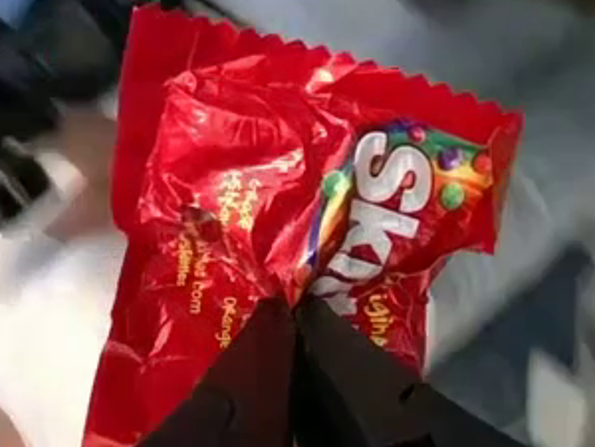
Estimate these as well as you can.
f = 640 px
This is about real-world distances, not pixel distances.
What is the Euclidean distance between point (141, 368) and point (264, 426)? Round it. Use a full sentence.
Measured in 3D, the distance from point (141, 368) to point (264, 426) is 5cm.
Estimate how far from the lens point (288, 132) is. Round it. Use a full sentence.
Point (288, 132) has a depth from the camera of 11cm.
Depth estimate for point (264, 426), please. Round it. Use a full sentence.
The distance from the camera to point (264, 426) is 6cm.
